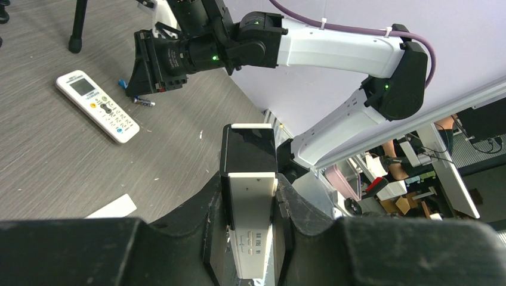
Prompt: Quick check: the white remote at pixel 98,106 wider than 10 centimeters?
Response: No.

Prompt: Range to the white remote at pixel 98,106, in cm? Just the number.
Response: 40.5

